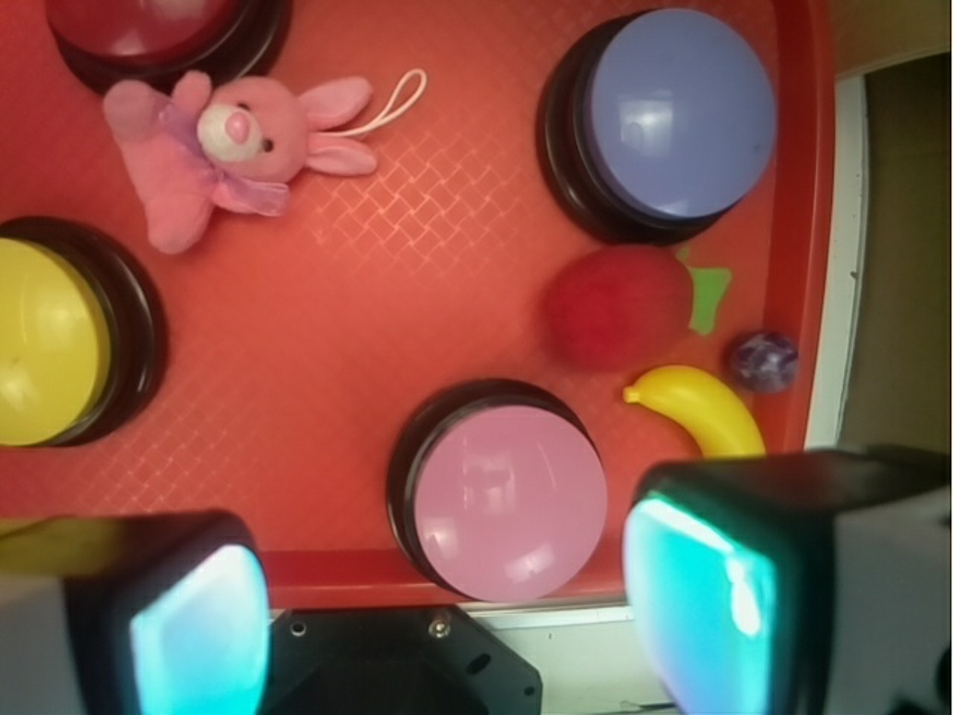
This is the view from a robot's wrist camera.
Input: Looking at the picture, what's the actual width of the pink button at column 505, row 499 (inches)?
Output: about 3.2 inches
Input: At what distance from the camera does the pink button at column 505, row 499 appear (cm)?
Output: about 17.1 centimetres
